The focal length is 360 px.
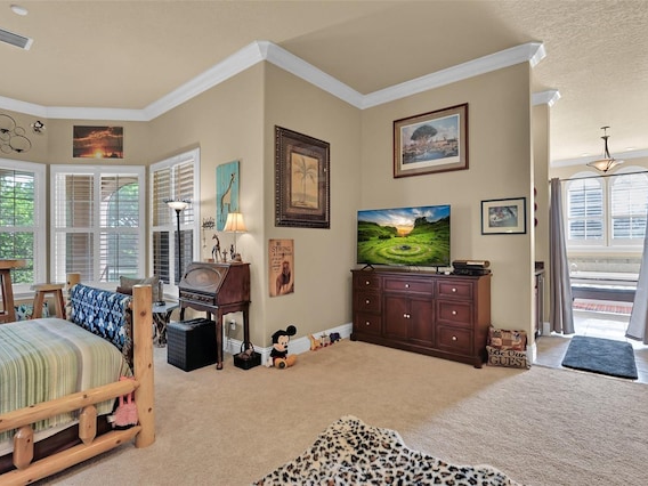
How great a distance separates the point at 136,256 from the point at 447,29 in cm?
483

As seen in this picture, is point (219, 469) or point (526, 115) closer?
point (219, 469)

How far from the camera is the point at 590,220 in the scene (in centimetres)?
809

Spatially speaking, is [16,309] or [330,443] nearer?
[330,443]

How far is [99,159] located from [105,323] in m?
3.78

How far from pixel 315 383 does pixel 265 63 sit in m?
3.07

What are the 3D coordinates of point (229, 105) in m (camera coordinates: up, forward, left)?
(1.51, 3.97, 1.04)

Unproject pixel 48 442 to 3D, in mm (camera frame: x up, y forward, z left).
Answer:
(-1019, 1837, 1409)

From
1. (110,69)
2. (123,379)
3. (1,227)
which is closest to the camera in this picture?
(123,379)

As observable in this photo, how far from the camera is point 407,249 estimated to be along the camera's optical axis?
13.6 feet

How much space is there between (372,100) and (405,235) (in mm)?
1878

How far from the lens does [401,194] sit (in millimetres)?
4463

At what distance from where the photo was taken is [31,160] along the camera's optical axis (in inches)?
192

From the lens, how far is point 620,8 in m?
2.94

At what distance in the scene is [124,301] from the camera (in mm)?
2178

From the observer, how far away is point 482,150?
3.86m

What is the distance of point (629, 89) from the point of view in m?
4.49

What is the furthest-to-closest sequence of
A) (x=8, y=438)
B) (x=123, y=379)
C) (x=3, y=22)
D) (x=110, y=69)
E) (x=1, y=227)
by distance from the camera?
(x=1, y=227) → (x=110, y=69) → (x=3, y=22) → (x=123, y=379) → (x=8, y=438)

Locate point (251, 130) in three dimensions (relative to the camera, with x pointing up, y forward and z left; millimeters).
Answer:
(1156, 3708, 746)

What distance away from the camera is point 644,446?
7.04 ft

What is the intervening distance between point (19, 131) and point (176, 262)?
8.96 ft

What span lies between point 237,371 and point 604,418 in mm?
2865

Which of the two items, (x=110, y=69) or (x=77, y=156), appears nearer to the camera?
(x=110, y=69)
